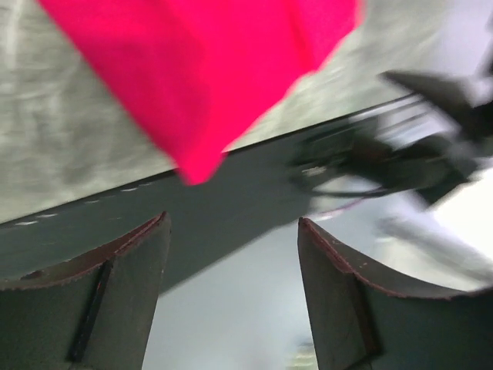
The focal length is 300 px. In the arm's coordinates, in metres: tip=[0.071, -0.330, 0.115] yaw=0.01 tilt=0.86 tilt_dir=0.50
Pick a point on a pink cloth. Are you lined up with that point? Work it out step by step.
Pink cloth: at (196, 68)
Going straight down, the gripper lands at: (132, 158)
Offset right in the picture ~ 0.057 m
Offset up in the picture ~ 0.055 m
Picture right, in the arm's axes = (cos(yaw), sin(yaw)) = (cos(0.01), sin(0.01)) = (1.000, 0.010)
Picture up, in the arm's axes = (-sin(yaw), cos(yaw)) = (-0.010, 1.000)
Move = offset right * picture right + offset up * picture up = 0.057 * (1.000, 0.010) + 0.055 * (-0.010, 1.000) = (0.056, 0.056) m
Goal = tip + move = (0.071, -0.330) + (0.056, 0.056) = (0.127, -0.274) m
Distance to move = sqrt(0.056**2 + 0.056**2) = 0.079 m
Lined up (within 0.02 m)? 0.079 >= 0.02, so no
